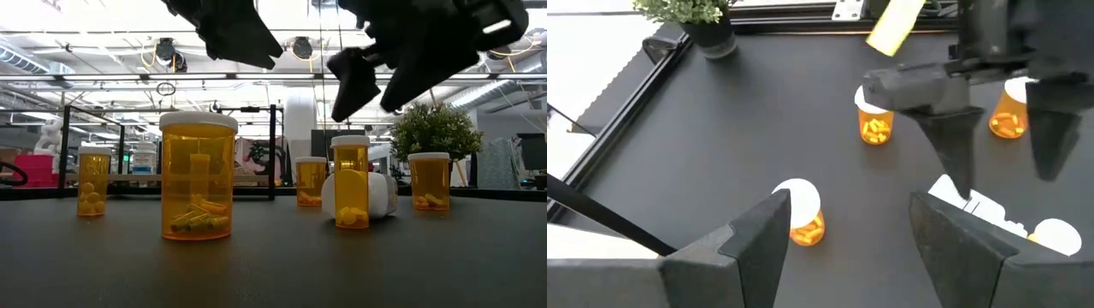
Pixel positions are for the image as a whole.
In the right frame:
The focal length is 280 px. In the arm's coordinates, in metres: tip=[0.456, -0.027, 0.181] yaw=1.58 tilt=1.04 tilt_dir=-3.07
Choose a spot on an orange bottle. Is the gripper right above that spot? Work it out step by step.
Orange bottle: at (802, 217)
Where the gripper would land: (856, 304)
Gap right in the picture ≈ -0.041 m
Gap up in the picture ≈ 0.054 m
Picture right, in the arm's axes = (cos(yaw), sin(yaw)) = (cos(1.58), sin(1.58)) = (-0.009, 1.000)
Picture up, in the arm's axes = (-sin(yaw), cos(yaw)) = (-1.000, -0.009)
Move = gap right * picture right + gap up * picture up = -0.041 * (-0.009, 1.000) + 0.054 * (-1.000, -0.009) = (-0.054, -0.041) m
Target = tip + move = (0.456, -0.027) + (-0.054, -0.041) = (0.402, -0.068) m
Distance to move = sqrt((-0.054)^2 + (-0.041)^2) = 0.068 m
Lined up (within 0.02 m)? 0.068 >= 0.02, so no
